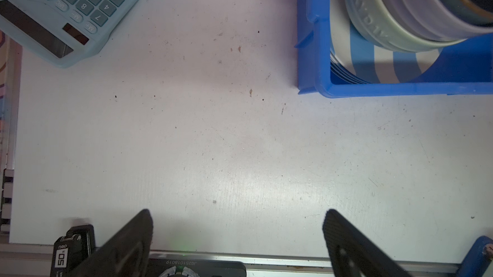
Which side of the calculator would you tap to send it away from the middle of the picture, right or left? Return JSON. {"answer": "right"}
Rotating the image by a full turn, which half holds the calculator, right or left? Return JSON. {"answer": "left"}
